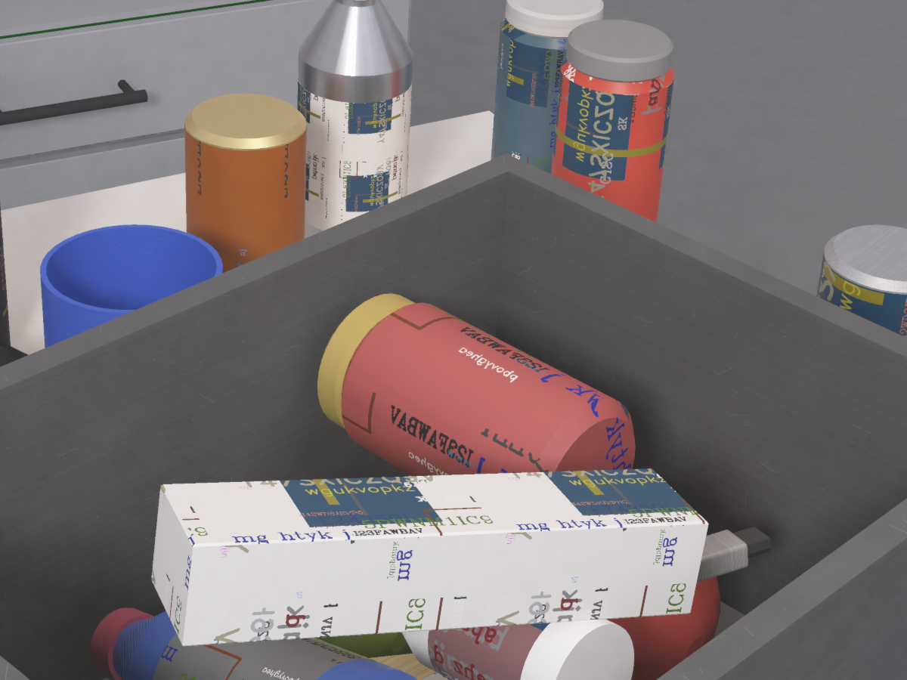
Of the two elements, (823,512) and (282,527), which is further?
(823,512)

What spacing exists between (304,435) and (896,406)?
0.862 feet

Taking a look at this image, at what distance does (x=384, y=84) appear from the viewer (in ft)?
3.764

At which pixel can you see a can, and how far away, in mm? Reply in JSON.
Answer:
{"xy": [246, 175], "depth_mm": 1060}

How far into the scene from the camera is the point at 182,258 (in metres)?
1.021

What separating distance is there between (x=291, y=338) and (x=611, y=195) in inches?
13.64

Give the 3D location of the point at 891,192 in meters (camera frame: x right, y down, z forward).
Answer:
(0.612, -0.207, 2.771)

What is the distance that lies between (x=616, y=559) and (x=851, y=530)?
0.191m

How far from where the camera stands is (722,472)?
90.0 cm

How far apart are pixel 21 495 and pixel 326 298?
0.165 meters

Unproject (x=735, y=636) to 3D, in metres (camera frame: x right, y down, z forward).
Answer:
(0.092, 0.097, 0.647)

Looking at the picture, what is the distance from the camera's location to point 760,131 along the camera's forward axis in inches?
114.91

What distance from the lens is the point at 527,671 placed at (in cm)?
70.4

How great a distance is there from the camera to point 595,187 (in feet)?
3.789

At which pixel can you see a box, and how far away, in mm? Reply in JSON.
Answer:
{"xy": [421, 553], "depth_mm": 674}

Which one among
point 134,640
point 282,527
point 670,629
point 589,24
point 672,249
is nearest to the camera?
point 282,527

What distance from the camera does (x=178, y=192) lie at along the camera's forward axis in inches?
49.61

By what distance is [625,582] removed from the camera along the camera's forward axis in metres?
0.710

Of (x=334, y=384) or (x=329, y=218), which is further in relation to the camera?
(x=329, y=218)
